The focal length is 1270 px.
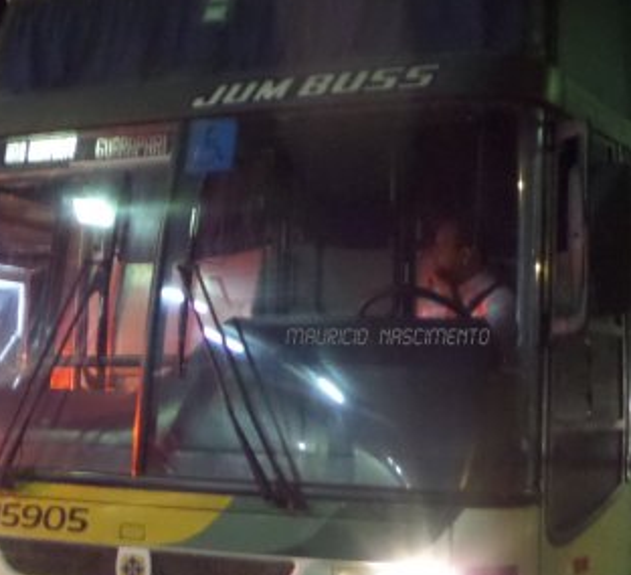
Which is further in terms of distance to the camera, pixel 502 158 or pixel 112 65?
pixel 112 65

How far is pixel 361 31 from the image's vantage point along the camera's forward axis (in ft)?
16.2

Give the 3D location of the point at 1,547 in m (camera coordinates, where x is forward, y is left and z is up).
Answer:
(5.11, 1.23, -1.02)

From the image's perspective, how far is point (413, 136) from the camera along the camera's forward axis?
4.70 meters

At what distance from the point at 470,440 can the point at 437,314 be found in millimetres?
504

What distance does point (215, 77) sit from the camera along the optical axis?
510cm

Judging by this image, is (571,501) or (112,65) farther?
(112,65)

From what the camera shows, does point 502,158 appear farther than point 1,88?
No

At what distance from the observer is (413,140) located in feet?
15.4

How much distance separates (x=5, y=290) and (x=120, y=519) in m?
1.34

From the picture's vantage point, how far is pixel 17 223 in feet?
18.7

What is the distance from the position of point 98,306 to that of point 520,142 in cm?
192

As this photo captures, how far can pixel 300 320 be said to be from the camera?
4679 millimetres

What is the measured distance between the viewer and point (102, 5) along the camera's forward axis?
5.71 m

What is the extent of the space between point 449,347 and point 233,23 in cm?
175

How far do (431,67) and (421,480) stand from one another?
1505 mm

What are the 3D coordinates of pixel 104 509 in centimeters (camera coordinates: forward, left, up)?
(485, 79, -83)

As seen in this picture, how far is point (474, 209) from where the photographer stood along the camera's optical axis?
15.1ft

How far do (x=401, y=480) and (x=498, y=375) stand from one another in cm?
49

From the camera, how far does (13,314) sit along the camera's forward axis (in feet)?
18.3

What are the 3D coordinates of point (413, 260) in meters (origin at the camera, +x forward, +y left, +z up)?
(4.75, -0.37, 0.10)
